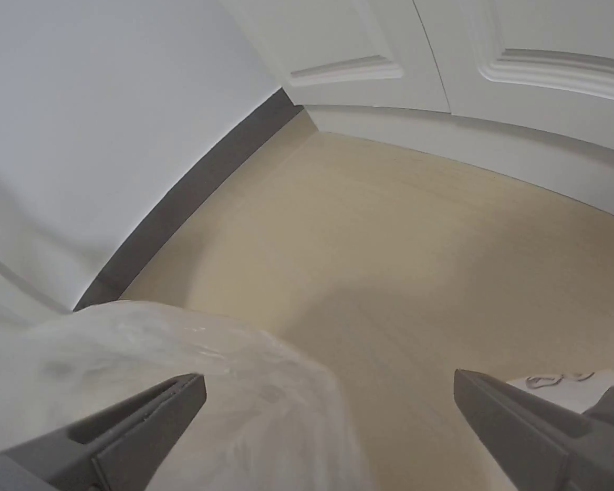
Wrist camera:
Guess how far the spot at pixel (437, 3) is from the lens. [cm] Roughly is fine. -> Approximately 16 centimeters.
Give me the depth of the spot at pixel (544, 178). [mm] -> Approximately 225 millimeters.
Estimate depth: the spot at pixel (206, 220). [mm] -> Approximately 673 millimeters.
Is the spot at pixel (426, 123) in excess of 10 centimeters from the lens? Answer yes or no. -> Yes.
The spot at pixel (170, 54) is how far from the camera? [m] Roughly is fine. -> Approximately 0.55 meters.
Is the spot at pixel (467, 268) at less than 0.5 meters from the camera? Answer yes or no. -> Yes.
